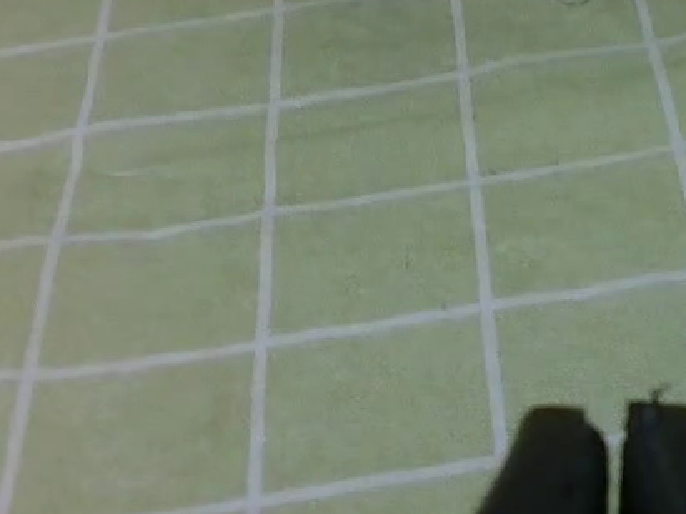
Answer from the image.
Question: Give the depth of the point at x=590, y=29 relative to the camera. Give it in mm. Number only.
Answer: 375

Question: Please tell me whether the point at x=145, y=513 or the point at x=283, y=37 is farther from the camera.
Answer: point at x=283, y=37

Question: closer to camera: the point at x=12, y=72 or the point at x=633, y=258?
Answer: point at x=633, y=258

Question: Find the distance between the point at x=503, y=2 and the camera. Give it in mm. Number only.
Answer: 390

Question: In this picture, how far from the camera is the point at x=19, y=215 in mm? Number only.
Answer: 370

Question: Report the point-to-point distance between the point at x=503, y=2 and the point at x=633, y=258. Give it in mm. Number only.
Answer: 101

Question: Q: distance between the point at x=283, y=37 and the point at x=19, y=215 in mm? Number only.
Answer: 81

